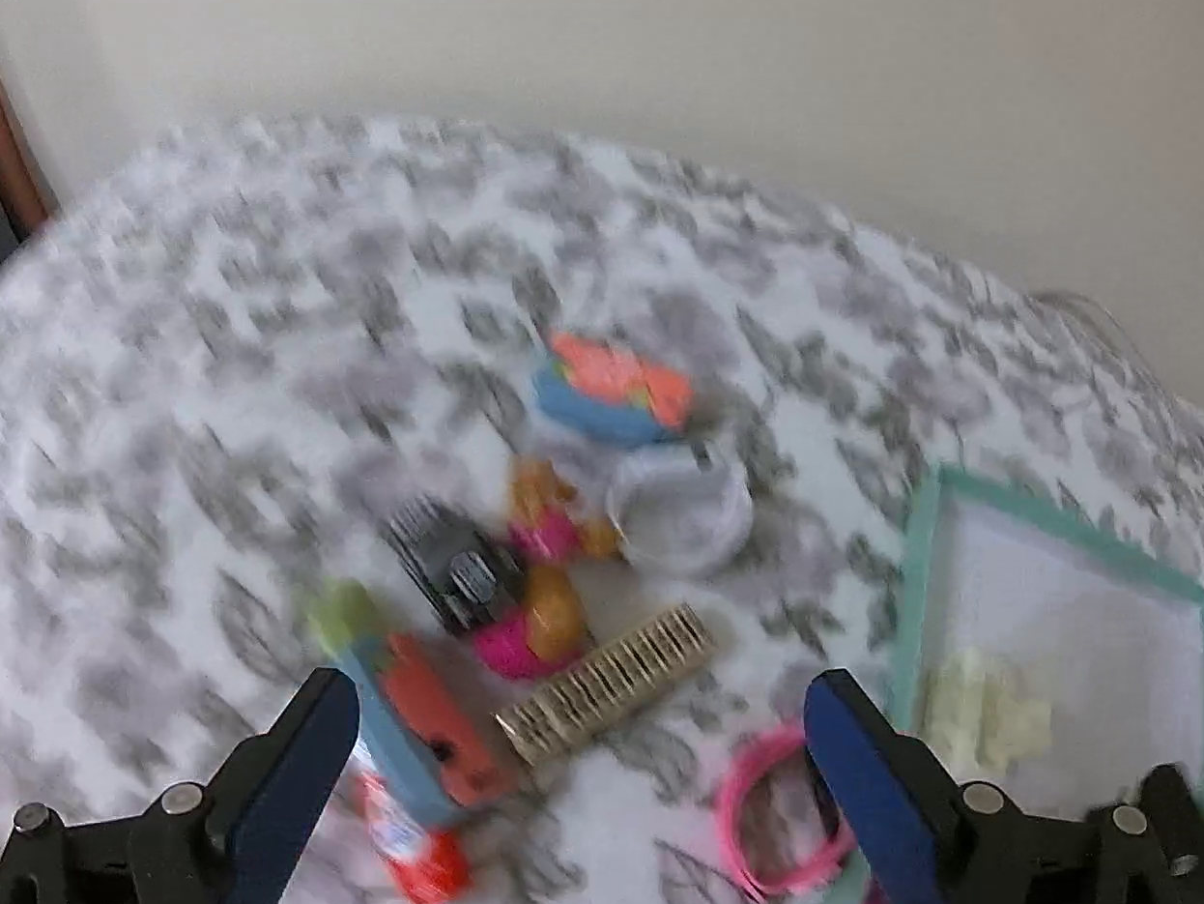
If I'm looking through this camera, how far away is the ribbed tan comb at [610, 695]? 19.9 cm
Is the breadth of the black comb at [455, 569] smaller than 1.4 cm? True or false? false
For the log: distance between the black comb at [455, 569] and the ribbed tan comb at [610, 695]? 6.9 cm
